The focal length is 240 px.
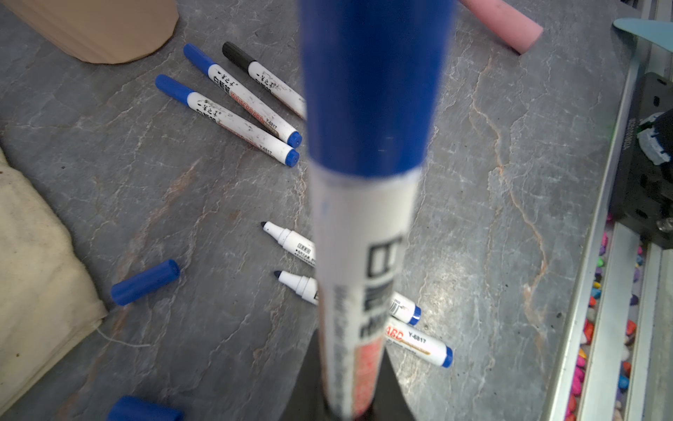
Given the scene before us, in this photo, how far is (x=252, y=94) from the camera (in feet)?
0.664

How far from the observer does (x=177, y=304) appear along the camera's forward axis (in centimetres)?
15.7

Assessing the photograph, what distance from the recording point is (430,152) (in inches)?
8.41

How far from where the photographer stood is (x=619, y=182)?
21.8cm

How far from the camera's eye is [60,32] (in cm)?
17.9

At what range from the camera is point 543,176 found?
21.6 centimetres

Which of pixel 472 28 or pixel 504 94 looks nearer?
pixel 504 94

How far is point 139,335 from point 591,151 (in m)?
0.403

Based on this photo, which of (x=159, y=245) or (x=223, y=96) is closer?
(x=159, y=245)

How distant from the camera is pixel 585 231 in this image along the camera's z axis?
20.2cm

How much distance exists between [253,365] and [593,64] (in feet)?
1.467

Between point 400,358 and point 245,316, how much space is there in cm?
10.7

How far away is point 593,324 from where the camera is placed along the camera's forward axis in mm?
181

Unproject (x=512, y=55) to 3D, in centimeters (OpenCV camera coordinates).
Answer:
(19.3, -16.0, 26.6)

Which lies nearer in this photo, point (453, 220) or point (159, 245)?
point (159, 245)

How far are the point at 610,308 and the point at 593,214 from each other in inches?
2.86

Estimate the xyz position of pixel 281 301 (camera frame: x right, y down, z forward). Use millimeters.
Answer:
(-41, 61, 163)

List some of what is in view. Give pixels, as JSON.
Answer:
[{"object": "marker pen", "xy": [360, 273]}, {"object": "blue cap", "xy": [372, 91]}]
